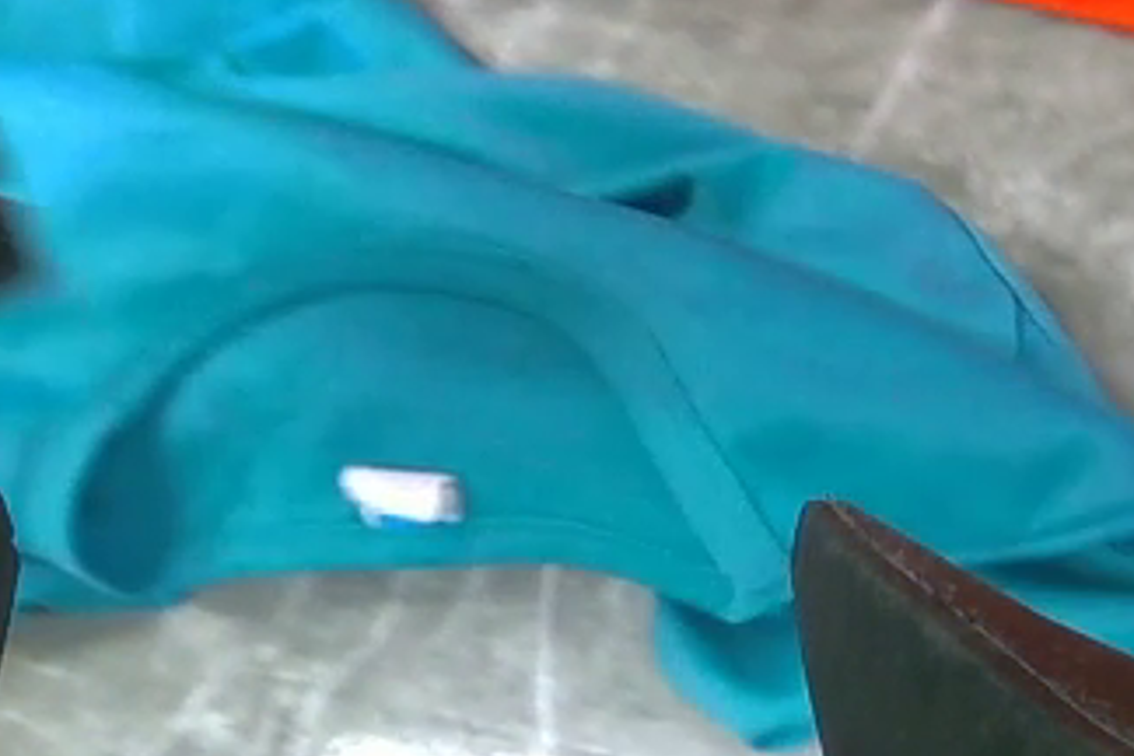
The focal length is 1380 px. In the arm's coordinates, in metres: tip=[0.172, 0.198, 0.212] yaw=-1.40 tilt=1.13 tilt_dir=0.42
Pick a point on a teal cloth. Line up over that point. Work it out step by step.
Teal cloth: at (334, 243)
Going straight down, the gripper lands at: (774, 585)
Gap right in the picture ≈ -0.106 m
Gap up in the picture ≈ 0.086 m
Picture right, in the arm's axes = (cos(yaw), sin(yaw)) = (cos(-1.40), sin(-1.40)) = (0.170, -0.985)
Picture up, in the arm's axes = (-sin(yaw), cos(yaw)) = (0.985, 0.170)
Move = gap right × picture right + gap up × picture up = -0.106 × (0.170, -0.985) + 0.086 × (0.985, 0.170) = (0.067, 0.119) m
Goal = tip + move = (0.172, 0.198) + (0.067, 0.119) = (0.239, 0.317) m
Distance to move = √(0.067² + 0.119²) = 0.137 m
Already lined up (within 0.02 m)? 0.137 ≥ 0.02, so no
